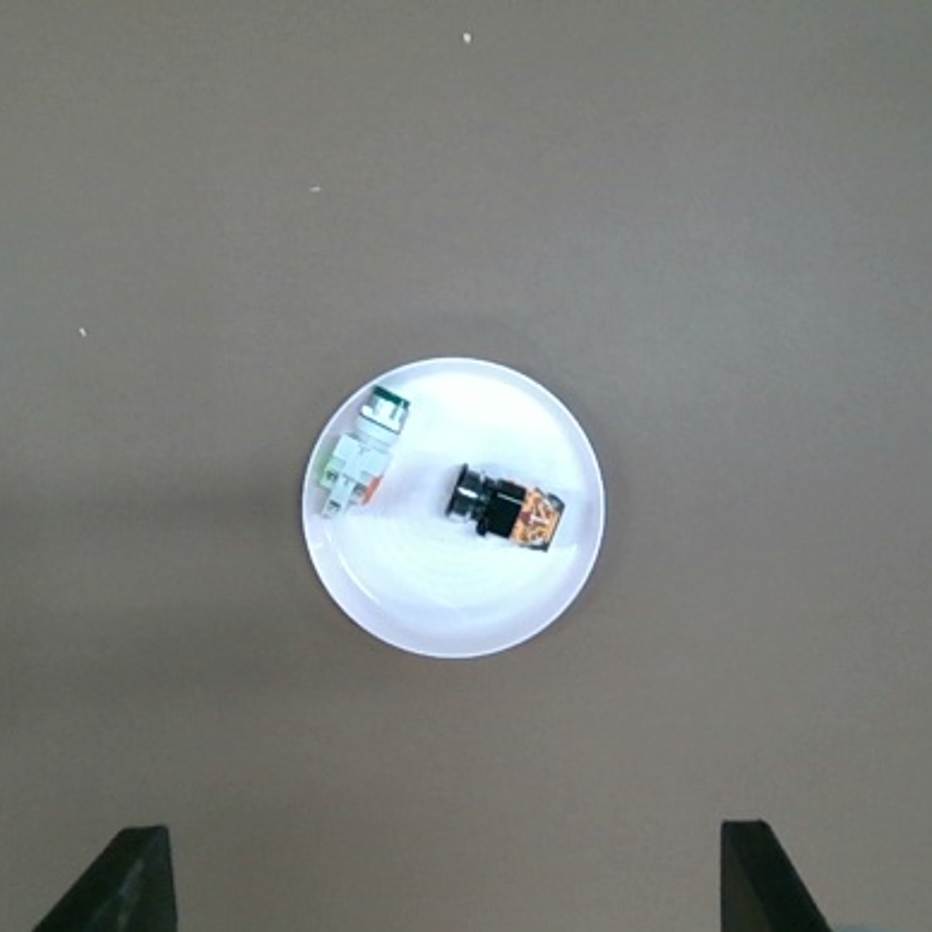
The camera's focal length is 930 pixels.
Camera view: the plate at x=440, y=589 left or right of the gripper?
left

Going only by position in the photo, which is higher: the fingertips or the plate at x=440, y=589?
the plate at x=440, y=589

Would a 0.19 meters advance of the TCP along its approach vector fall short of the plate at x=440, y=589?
yes

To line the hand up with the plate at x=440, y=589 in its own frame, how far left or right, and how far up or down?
0.028 meters to the left and 0.044 meters down

